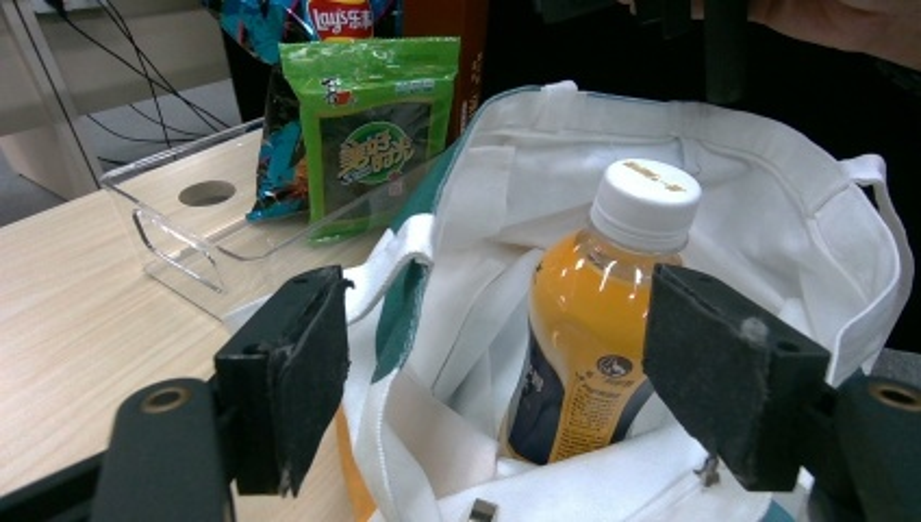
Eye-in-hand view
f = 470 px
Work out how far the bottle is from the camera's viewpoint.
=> 0.171 meters
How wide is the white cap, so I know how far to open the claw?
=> 0.029 meters
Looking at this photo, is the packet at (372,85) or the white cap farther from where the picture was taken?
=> the packet
